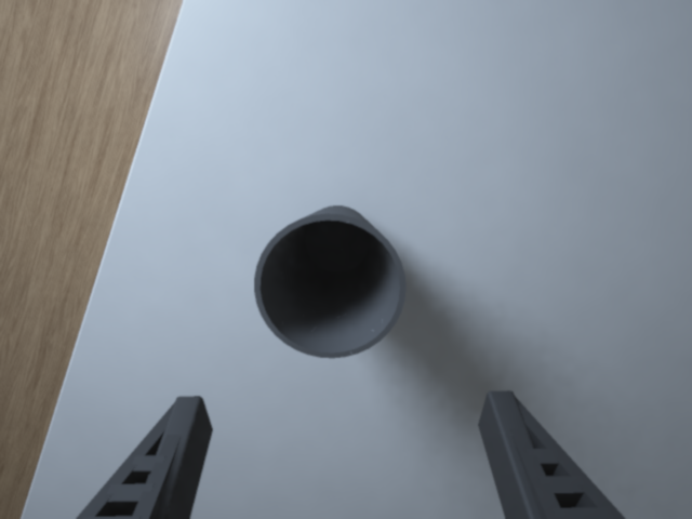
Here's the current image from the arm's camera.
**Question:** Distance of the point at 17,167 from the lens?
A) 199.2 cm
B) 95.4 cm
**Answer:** B

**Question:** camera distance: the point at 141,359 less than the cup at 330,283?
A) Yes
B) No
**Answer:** B

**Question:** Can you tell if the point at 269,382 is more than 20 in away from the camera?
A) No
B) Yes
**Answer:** A

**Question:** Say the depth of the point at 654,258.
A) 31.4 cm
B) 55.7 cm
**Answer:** A

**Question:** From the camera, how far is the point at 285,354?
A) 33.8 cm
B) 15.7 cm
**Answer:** A

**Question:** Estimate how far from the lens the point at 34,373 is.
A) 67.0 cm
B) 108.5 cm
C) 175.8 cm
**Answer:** B

